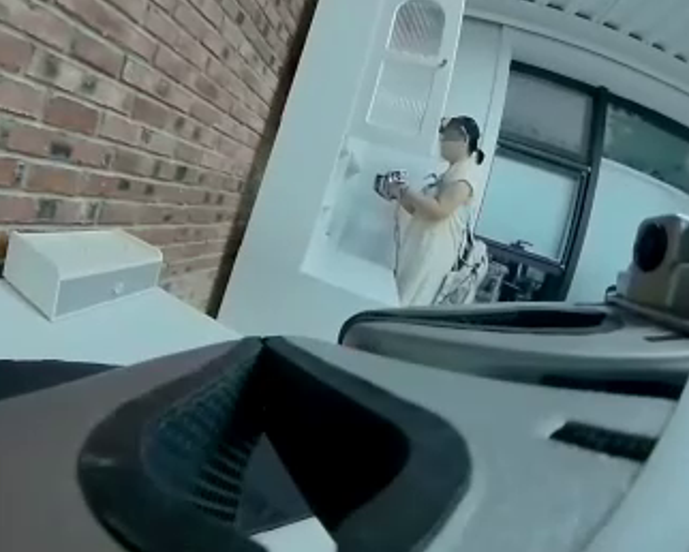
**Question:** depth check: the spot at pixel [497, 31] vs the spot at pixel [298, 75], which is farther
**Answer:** spot at pixel [497, 31]

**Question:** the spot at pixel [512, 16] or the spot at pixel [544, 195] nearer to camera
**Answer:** spot at pixel [512, 16]

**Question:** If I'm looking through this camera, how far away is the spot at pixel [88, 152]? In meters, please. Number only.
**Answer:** 0.43

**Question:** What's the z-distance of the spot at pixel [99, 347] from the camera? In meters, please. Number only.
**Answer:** 0.36

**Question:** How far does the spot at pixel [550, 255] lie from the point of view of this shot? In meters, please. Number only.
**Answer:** 2.83

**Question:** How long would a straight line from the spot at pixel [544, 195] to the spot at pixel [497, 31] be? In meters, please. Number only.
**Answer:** 1.43

